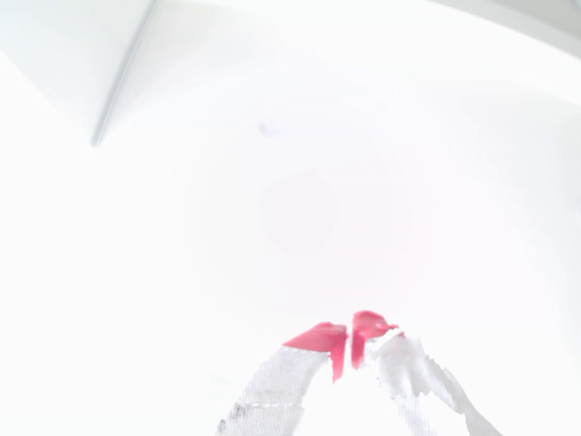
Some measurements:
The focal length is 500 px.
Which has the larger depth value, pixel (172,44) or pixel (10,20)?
pixel (172,44)
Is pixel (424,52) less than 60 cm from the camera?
yep
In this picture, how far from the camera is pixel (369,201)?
31.9 cm
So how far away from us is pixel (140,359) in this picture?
30.3 cm
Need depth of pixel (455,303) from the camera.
31.2 cm
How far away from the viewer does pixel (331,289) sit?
31.2 cm
